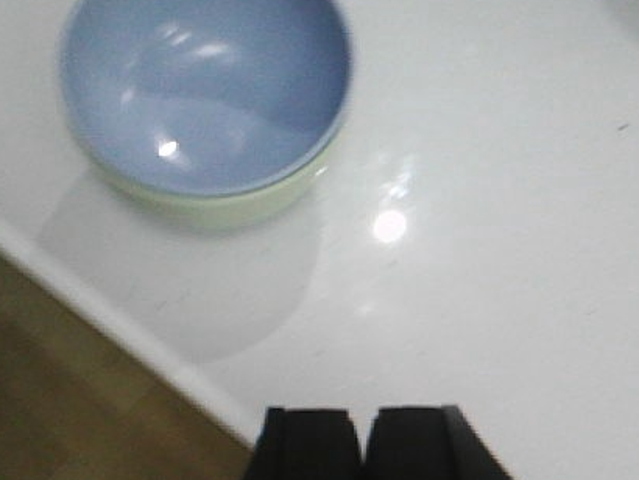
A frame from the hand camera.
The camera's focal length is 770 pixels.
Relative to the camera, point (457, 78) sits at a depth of 46.5 cm.
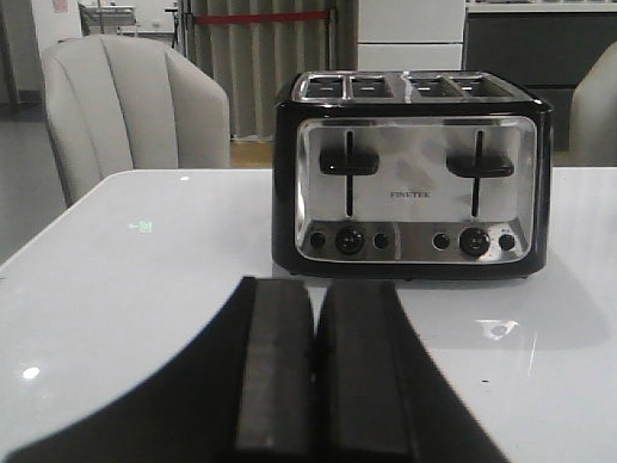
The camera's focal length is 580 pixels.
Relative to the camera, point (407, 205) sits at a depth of 54.0 cm.
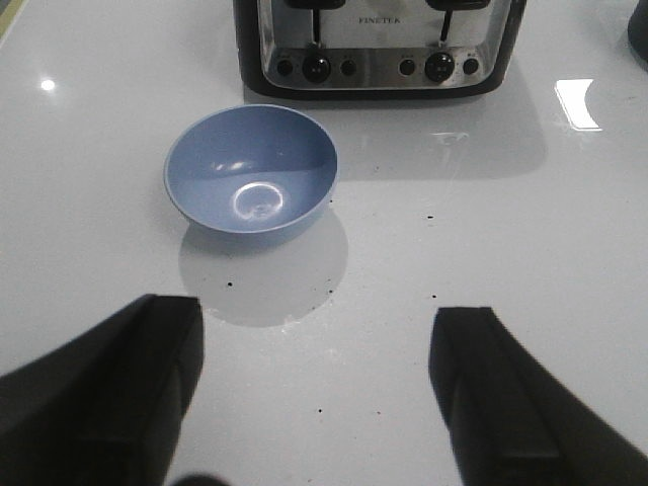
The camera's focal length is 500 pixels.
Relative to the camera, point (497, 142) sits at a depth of 48.0 cm.
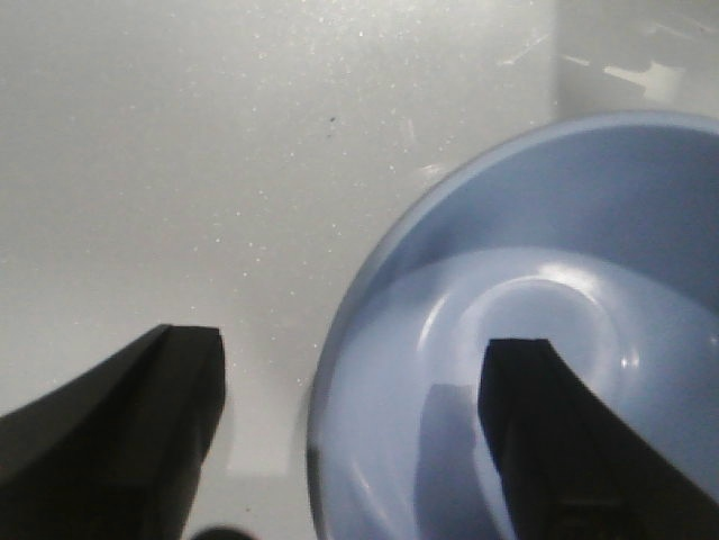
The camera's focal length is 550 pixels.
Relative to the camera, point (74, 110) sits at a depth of 16.5 cm.
